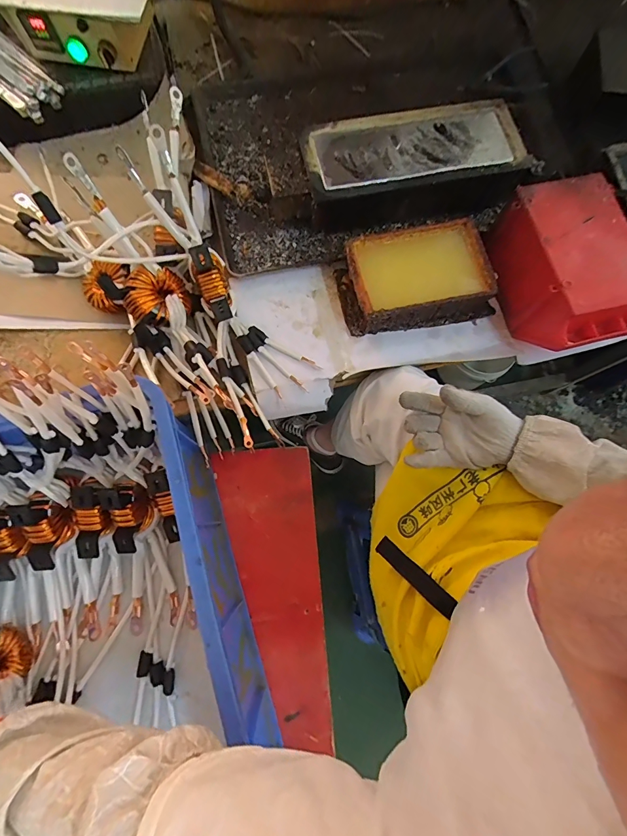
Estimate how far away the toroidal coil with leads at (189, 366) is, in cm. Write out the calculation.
Edges: (159, 268), (205, 455)
Physical size ≈ 27.4 cm
Size in the image = √((205 - 159)² + (455 - 268)²) = 193 px
Focal length ≈ 370 px
Distance = focal length · physical size / size in the image = 370 · 27.4 / 193 = 52.5 cm
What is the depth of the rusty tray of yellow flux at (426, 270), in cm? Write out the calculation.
Edges: (337, 290), (490, 266)
Physical size ≈ 23.7 cm
Size in the image = √((490 - 337)² + (290 - 266)²) = 155 px
Distance = focal length · physical size / size in the image = 370 · 23.7 / 155 = 56.6 cm
